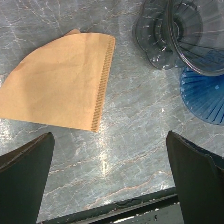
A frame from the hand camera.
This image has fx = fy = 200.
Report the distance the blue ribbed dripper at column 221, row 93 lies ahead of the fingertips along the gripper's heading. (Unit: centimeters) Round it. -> About 12 centimeters, forward only.
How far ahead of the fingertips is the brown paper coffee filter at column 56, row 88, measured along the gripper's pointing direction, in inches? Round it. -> About 3 inches along the axis.
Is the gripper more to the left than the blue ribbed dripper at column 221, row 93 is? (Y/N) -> Y
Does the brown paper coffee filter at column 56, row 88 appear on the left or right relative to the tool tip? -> Left for the brown paper coffee filter at column 56, row 88.
